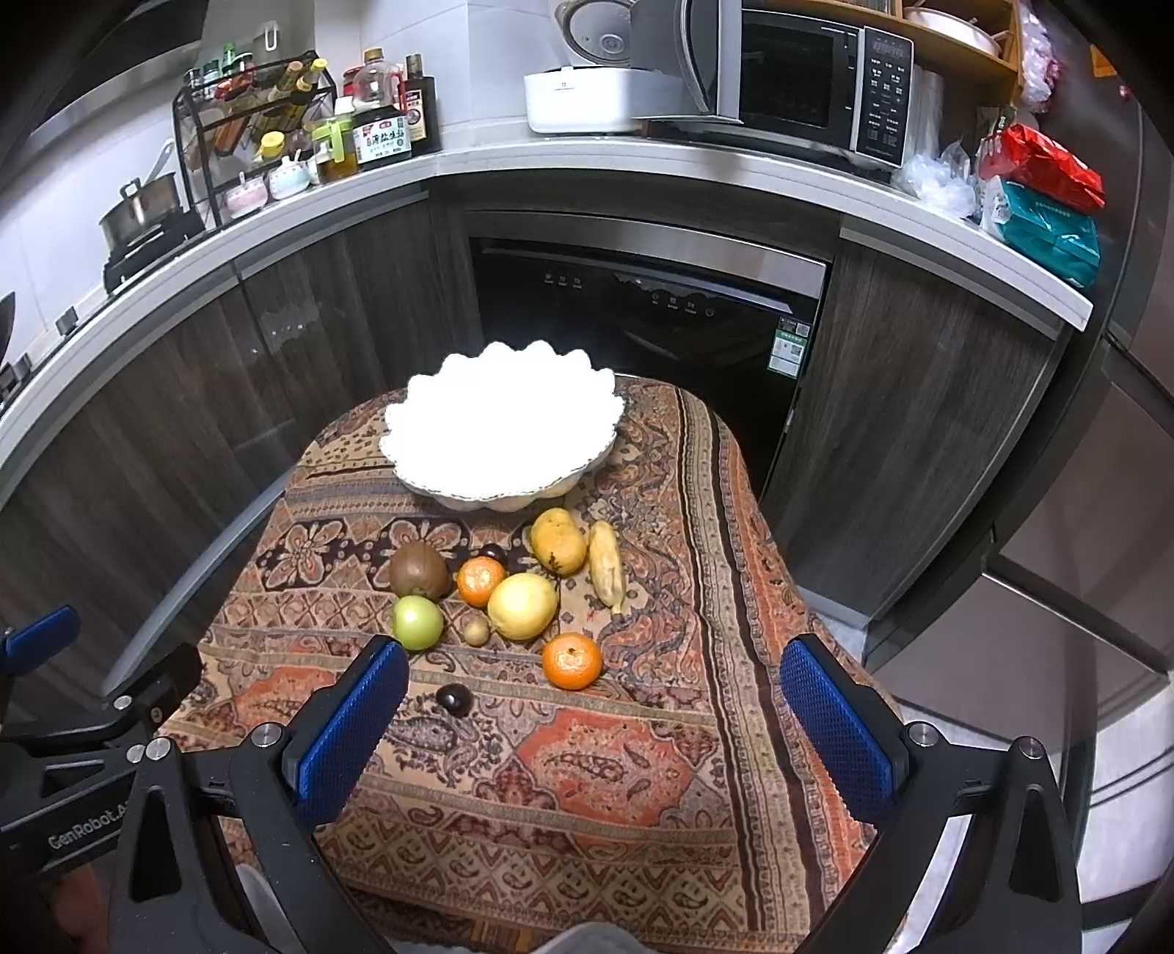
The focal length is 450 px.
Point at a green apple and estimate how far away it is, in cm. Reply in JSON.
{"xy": [416, 621], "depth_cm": 35.0}
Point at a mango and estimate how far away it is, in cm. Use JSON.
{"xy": [558, 542], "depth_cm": 41.0}
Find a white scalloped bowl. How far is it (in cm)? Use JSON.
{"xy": [502, 425], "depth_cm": 56.7}
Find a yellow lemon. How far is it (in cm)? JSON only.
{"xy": [522, 606], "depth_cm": 35.3}
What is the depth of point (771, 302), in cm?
51.3
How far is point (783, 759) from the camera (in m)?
0.28
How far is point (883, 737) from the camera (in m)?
0.06
